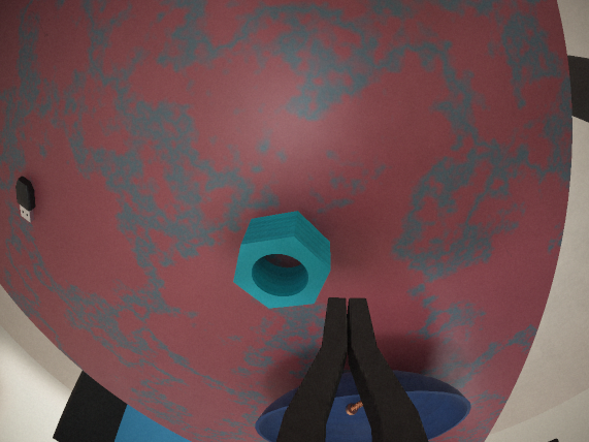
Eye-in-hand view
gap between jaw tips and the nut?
3.7 cm

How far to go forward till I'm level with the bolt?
2.0 cm

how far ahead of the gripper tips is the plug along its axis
1.7 cm

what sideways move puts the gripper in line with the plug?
left 19.8 cm

